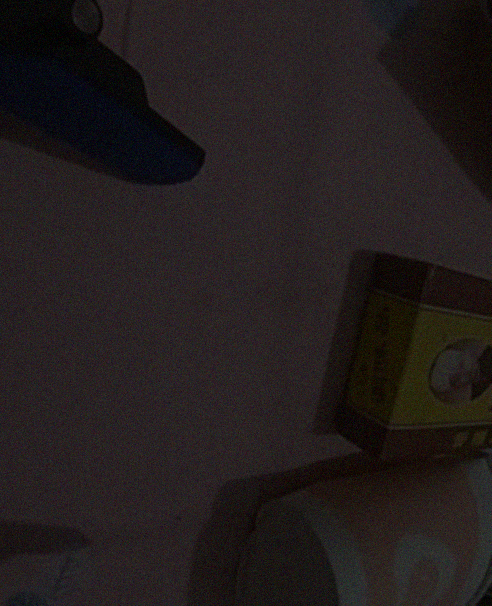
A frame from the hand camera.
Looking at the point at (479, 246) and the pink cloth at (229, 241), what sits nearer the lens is the pink cloth at (229, 241).
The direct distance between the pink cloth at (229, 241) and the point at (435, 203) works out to 73 mm.
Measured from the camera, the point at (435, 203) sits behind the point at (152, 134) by 66 mm.
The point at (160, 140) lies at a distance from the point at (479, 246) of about 129 mm.
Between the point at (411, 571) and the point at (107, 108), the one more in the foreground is the point at (107, 108).
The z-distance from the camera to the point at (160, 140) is 104 mm.
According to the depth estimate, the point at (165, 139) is 105 mm from the camera.
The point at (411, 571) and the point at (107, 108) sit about 144 mm from each other.
